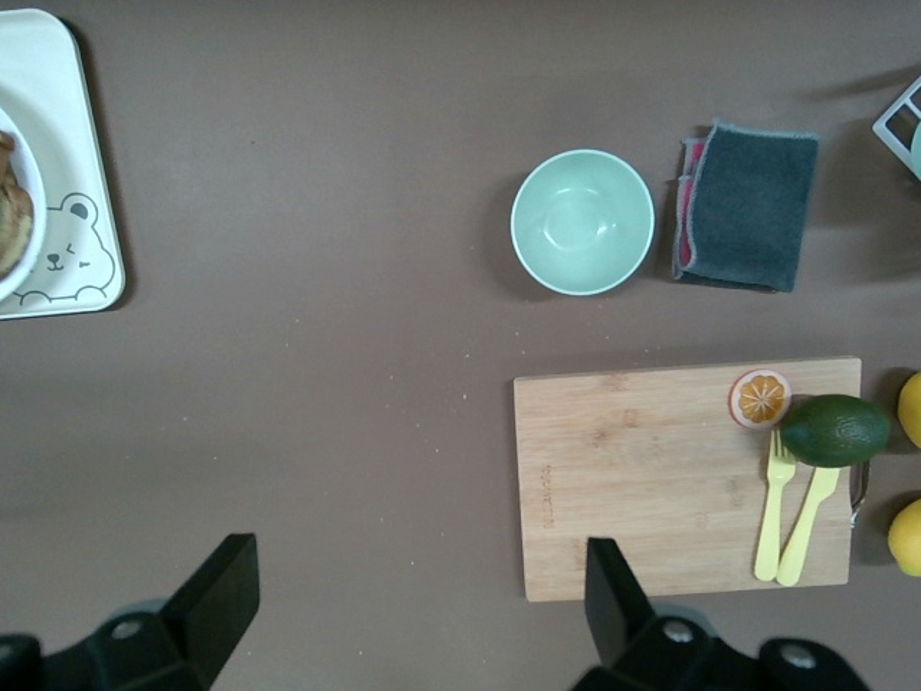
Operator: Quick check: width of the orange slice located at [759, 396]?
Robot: 5.7 cm
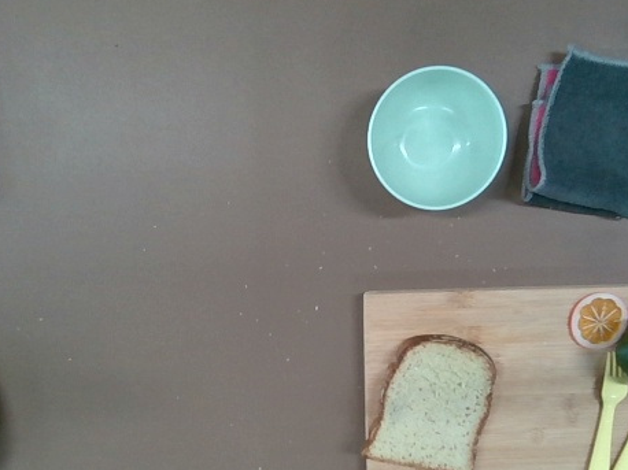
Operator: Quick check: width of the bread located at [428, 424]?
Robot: 10.7 cm
